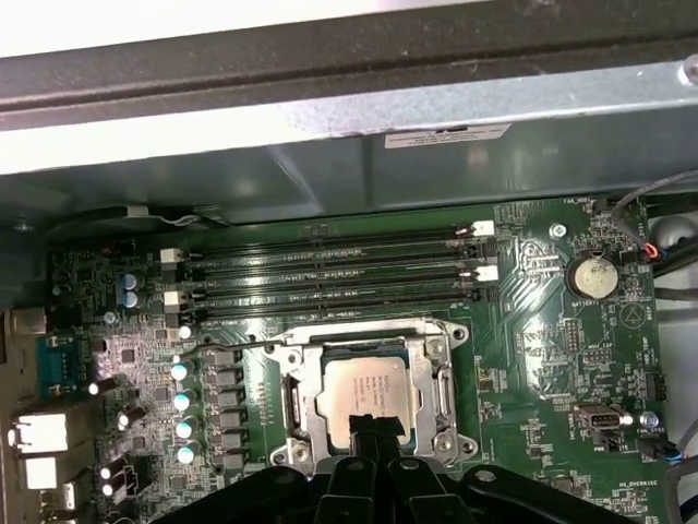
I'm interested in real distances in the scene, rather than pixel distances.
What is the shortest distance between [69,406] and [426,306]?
0.582ft

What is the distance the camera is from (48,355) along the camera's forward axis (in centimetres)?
21.5

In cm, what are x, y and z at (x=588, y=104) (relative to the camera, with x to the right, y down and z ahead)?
(3.7, -2.5, 6.6)

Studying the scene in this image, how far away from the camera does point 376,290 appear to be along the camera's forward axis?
0.699 feet

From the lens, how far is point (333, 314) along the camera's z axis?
215mm

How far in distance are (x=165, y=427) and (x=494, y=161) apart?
0.201m

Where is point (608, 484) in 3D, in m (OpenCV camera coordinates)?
(0.126, 0.105, 0.207)

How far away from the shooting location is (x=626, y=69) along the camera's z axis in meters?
0.065

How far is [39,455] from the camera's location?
7.70 inches

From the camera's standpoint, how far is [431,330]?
210 millimetres

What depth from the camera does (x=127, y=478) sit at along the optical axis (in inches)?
8.26

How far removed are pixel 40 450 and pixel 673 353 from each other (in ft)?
1.019

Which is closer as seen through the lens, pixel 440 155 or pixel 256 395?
pixel 440 155

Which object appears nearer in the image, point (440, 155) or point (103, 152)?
point (103, 152)

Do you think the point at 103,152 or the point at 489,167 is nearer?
the point at 103,152

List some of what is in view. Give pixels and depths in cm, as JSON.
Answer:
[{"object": "coin battery", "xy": [594, 276], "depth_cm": 20.3}, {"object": "cpu cover", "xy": [442, 372], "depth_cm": 20.6}]

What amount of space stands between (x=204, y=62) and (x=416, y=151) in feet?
0.218

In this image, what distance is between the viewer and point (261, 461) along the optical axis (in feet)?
0.713
